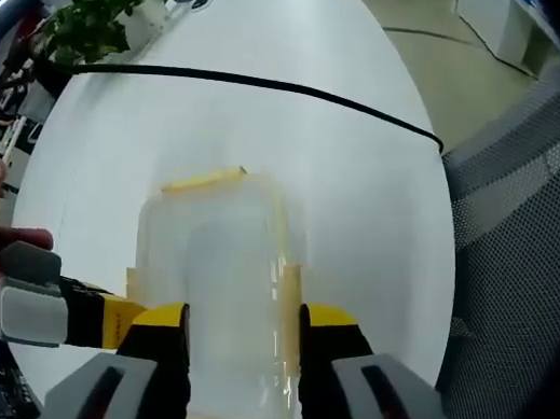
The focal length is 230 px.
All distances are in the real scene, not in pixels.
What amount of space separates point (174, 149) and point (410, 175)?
10.31 inches

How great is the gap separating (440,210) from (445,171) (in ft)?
0.138

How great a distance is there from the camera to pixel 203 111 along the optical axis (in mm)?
259

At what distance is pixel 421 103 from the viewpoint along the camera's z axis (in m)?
0.199

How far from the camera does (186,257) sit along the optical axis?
0.206 meters

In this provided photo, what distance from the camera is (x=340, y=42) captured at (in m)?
0.248

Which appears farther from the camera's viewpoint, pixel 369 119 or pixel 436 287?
pixel 369 119

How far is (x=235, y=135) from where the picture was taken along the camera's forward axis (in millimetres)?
236

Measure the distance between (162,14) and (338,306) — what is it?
0.676 m

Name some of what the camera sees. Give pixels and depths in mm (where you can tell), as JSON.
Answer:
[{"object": "potted plant", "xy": [104, 21]}, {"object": "white table", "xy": [271, 144], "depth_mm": 222}, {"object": "long-side latch", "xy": [288, 301]}, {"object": "yellow latch", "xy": [202, 181]}, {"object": "mesh chair", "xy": [514, 284]}, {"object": "black cable", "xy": [270, 84]}]

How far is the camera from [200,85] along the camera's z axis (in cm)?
28.0

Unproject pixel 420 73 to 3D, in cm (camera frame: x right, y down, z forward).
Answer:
(91.0, -82.1, 104.0)

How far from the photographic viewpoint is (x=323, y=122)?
0.217 m

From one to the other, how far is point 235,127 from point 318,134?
9.2cm

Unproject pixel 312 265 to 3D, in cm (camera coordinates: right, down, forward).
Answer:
(2.7, 4.5, 18.1)

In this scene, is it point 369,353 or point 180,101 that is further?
point 180,101

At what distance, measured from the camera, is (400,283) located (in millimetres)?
160

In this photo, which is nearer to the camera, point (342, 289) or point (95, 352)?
point (342, 289)
